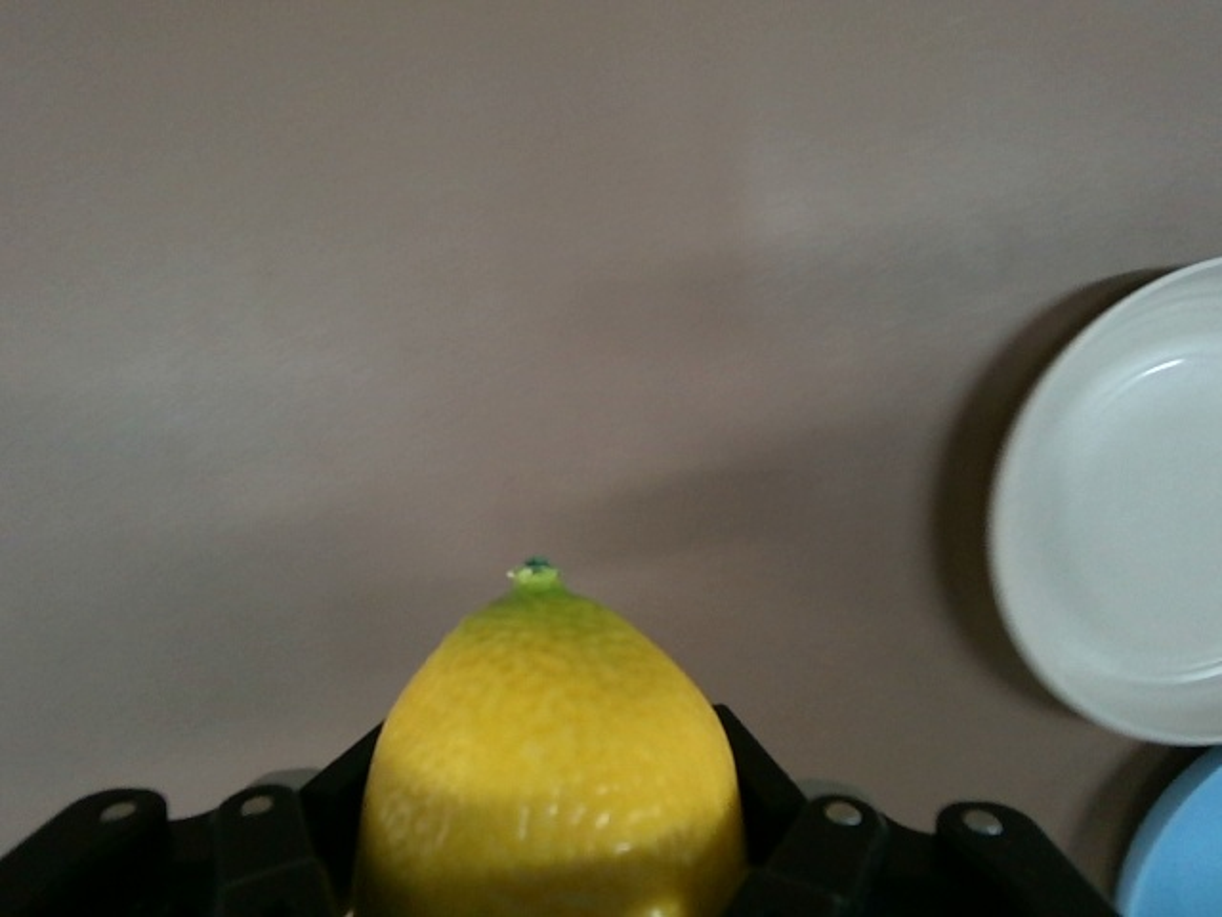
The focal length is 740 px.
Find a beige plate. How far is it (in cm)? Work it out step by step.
Location: (1127, 505)
Opposite edges: (1103, 314), (1103, 726)
Apparent size = 726 − 314 = 412 px
True size ≈ 16.6 cm
Distance = focal length × true size / apparent size = 740 × 16.6 / 412 = 29.8 cm
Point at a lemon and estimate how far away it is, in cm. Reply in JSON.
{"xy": [550, 767], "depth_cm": 9.8}
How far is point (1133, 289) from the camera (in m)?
0.292
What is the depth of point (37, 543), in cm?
28.4
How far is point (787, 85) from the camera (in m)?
0.272
